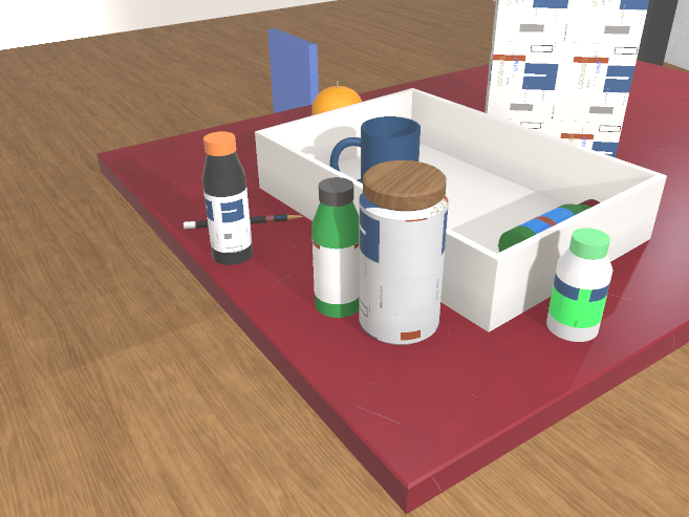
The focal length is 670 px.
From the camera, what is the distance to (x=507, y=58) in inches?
32.76

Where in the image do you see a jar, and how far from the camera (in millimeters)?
(402,251), 526 millimeters

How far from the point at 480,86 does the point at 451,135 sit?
32.9 centimetres

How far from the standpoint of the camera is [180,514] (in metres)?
1.351

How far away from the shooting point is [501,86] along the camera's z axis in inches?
33.51

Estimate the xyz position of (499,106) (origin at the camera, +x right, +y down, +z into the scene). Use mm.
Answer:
(199, -195, 865)

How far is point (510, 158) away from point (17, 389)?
4.550ft

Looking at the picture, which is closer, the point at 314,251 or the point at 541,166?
the point at 314,251

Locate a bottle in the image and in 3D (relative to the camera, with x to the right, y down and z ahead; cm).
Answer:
(225,200), at (-11.6, -5.7, 65.7)

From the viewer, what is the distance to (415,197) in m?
0.505

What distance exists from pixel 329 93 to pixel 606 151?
15.04 inches

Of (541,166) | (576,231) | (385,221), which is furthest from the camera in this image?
(541,166)

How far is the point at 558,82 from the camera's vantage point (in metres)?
0.838

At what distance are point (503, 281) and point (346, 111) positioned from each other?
1.290ft

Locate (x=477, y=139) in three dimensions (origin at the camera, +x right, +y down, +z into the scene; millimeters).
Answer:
(173, -154, 873)

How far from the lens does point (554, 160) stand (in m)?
0.789

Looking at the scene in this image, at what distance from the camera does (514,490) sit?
1.393m

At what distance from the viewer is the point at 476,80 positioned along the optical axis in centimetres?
122.2
